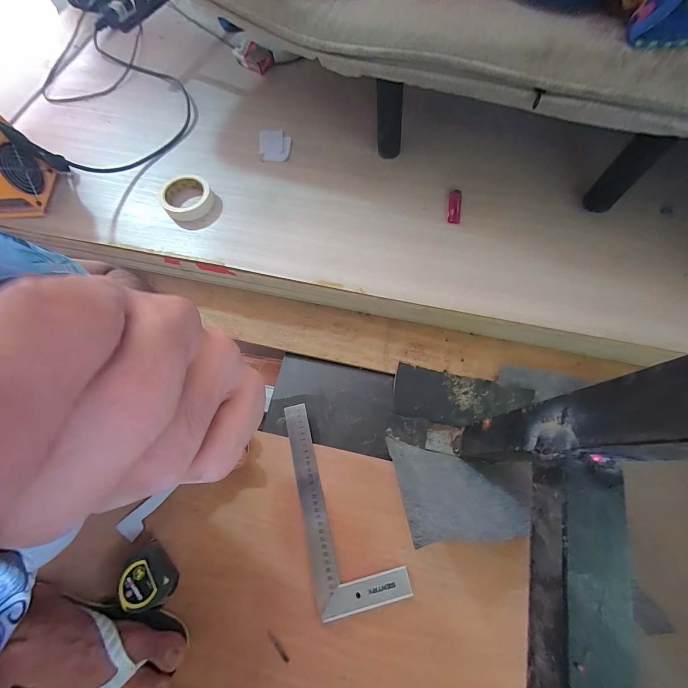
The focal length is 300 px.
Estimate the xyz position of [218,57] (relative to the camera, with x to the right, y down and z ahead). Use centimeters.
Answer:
(-34.4, -78.8, 82.7)

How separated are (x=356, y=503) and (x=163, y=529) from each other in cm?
30.7

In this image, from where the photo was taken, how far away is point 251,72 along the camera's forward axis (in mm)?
774

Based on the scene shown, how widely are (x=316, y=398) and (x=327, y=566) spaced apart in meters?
0.257

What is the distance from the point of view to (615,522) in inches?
9.57

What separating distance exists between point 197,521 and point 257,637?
0.180m

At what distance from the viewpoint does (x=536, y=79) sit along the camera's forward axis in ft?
1.285

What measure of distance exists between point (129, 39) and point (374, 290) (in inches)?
38.63

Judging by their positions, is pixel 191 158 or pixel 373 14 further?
pixel 191 158

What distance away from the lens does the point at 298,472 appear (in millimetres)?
498

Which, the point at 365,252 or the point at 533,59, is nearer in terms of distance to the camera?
the point at 533,59

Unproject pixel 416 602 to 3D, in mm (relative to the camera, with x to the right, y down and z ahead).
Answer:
(104, 368, 428)

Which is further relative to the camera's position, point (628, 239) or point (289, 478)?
point (628, 239)

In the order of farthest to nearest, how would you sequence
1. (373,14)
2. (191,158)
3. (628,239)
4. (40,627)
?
(191,158)
(628,239)
(373,14)
(40,627)

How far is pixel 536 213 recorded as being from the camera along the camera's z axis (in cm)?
56.1

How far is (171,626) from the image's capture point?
0.416 metres

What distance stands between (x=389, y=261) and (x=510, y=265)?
0.711 ft

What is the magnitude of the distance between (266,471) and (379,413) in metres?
0.217

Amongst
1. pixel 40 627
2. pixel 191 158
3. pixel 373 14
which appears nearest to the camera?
pixel 40 627

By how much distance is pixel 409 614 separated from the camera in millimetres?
424

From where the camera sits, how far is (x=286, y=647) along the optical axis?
1.370 ft

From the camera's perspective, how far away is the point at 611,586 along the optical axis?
9.00 inches

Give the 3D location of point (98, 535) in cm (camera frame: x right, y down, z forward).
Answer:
(-38.8, 30.2, 47.4)
